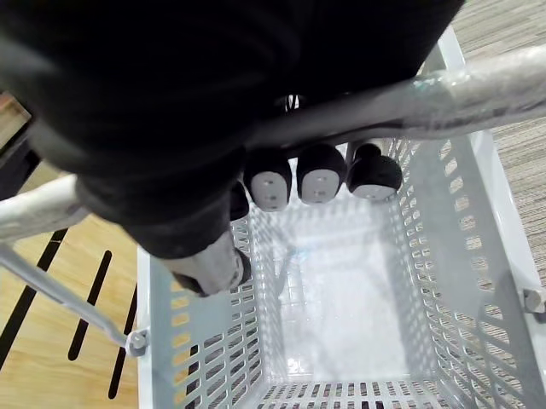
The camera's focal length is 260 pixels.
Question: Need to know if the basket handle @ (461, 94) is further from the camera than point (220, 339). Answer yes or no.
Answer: no

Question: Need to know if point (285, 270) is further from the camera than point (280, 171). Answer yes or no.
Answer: yes

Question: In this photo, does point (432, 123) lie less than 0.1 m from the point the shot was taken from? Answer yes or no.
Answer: yes

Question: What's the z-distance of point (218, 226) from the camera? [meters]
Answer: 0.072 m

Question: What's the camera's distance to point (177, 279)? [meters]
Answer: 0.088 m

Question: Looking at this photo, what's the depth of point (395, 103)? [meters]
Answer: 0.070 m

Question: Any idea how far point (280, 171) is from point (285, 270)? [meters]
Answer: 0.302 m

